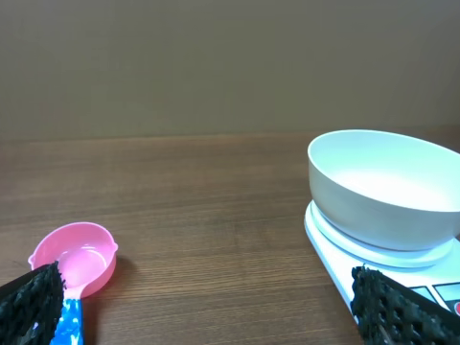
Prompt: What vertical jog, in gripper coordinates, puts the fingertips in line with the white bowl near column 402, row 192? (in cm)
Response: down by 11.0

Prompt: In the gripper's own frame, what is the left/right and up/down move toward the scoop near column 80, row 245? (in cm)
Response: left by 13.9, then down by 13.8

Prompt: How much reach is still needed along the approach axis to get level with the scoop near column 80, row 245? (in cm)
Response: 18.6

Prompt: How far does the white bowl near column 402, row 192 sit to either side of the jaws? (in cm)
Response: right by 22.3

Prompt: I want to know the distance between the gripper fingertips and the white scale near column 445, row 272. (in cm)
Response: 29.8

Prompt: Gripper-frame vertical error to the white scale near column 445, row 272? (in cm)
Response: down by 13.9

